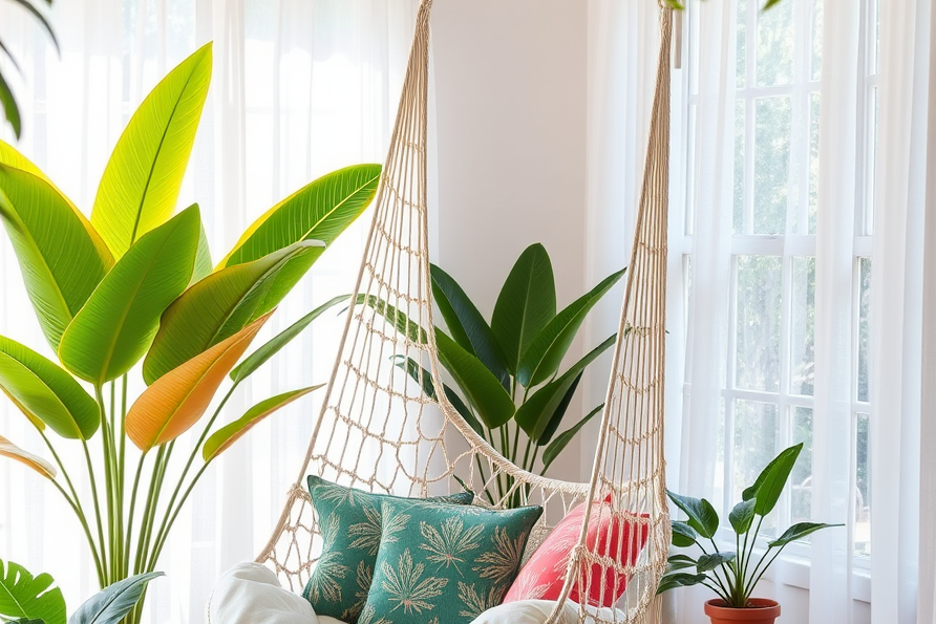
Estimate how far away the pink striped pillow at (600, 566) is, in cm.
292.8
